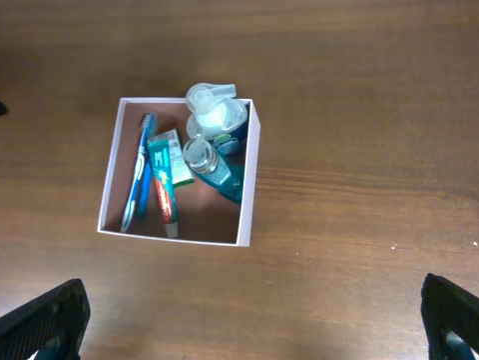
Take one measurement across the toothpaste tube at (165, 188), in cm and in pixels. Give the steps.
Actual size ≈ 14.5 cm
Opposite edges: (157, 141), (174, 237)
Size in pixels = √((174 - 157)² + (237 - 141)²) = 97 px
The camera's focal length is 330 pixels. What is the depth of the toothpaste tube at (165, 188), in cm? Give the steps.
Depth = focal length × actual size / size in pixels = 330 × 14.5 / 97 = 49.3 cm
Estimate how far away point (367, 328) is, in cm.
43.2
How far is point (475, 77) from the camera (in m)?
0.473
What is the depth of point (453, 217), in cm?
44.1
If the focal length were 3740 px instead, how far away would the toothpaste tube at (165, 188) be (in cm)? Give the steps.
Depth = focal length × actual size / size in pixels = 3740 × 14.5 / 97 = 559.1 cm
